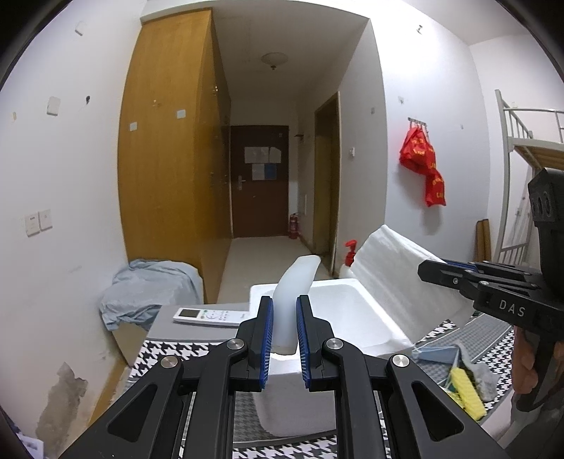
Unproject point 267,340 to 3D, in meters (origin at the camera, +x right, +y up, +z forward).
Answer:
(-0.007, -0.041, 0.086)

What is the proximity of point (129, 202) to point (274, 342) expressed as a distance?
1.54m

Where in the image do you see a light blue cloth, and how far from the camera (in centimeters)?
(151,289), 104.3 centimeters

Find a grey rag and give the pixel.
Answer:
(488,379)

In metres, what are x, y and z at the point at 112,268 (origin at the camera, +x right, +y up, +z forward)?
(-1.111, -0.145, 1.084)

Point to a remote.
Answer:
[207,316]

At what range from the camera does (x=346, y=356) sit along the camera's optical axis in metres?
0.07

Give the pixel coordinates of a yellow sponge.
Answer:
[465, 388]

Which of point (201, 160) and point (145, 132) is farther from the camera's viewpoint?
point (201, 160)

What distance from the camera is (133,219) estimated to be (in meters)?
1.23

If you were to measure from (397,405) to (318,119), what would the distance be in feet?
9.98

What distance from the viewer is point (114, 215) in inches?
44.01

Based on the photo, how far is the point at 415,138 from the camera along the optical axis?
3.899ft

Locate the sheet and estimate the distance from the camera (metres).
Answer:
[391,261], 0.190 metres

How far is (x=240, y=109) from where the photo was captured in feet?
10.81

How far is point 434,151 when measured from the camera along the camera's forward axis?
1.21 meters

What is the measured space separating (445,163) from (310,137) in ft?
6.50

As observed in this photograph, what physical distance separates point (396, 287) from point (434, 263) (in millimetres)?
46

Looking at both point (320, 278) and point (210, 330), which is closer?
point (210, 330)

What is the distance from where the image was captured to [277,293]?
139 mm

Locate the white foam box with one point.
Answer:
[353,282]

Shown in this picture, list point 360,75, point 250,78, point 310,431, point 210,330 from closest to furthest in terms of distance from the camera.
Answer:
1. point 310,431
2. point 210,330
3. point 360,75
4. point 250,78
